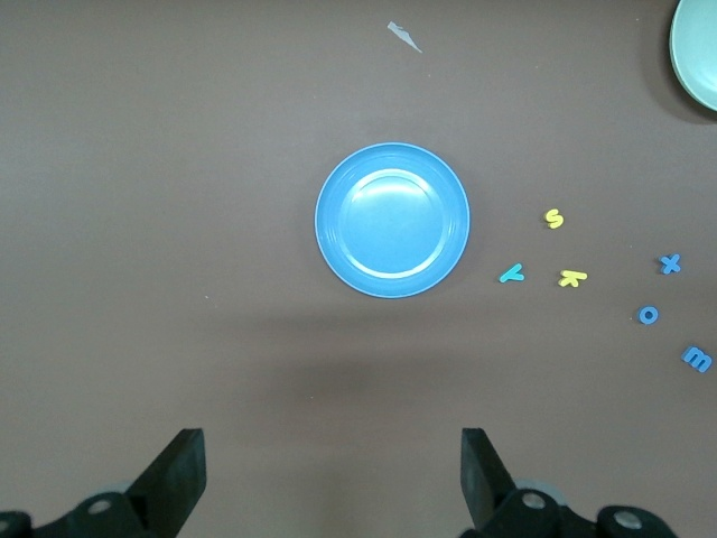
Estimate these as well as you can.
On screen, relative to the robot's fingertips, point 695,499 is lower.
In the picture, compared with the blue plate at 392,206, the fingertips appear lower.
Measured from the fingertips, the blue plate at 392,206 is 0.436 m away.
